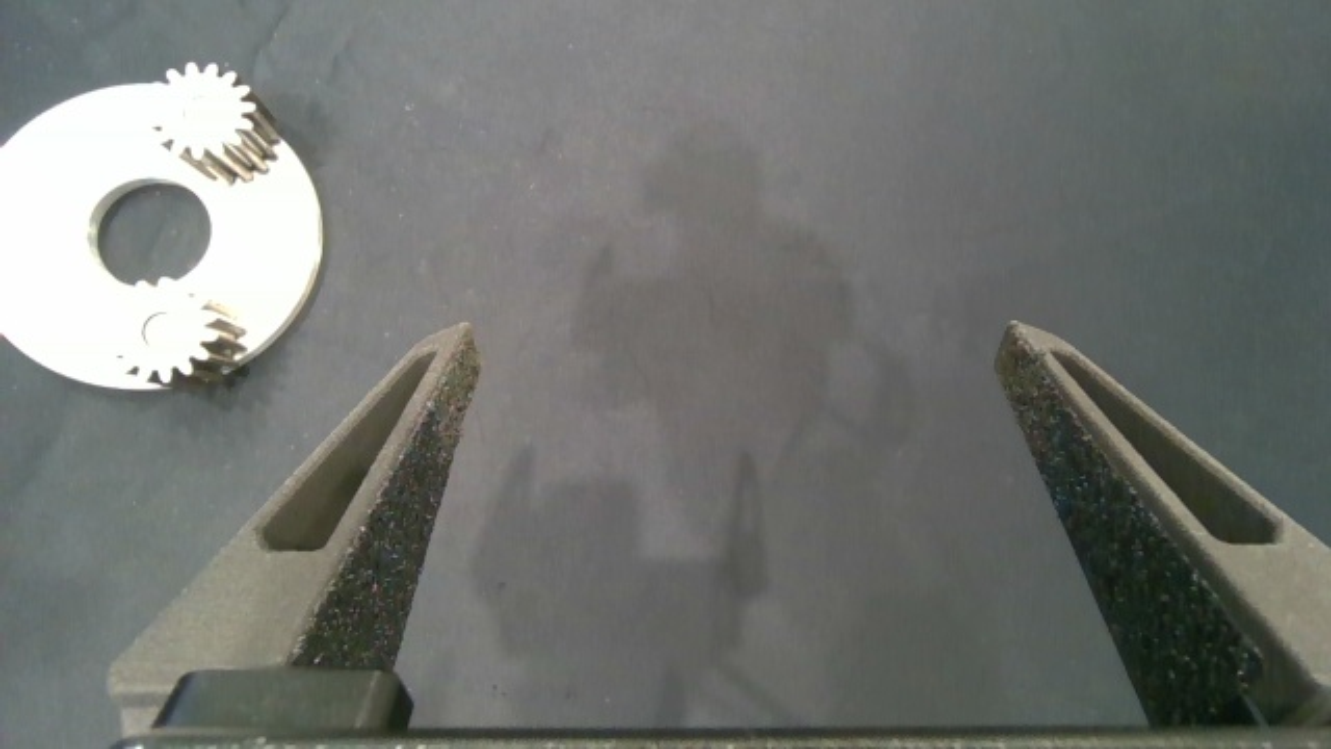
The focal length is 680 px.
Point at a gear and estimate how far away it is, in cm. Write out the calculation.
Pixel: (215, 125)
Edges: (209, 176), (230, 72)
Apparent span = sqrt((230 - 209)**2 + (176 - 72)**2) = 106 px
Real span ~ 4.5 cm
Distance = focal length * real span / apparent span = 680 * 4.5 / 106 = 28.9 cm
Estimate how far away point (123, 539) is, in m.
0.284
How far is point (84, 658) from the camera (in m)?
0.276
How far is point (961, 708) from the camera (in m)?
0.322
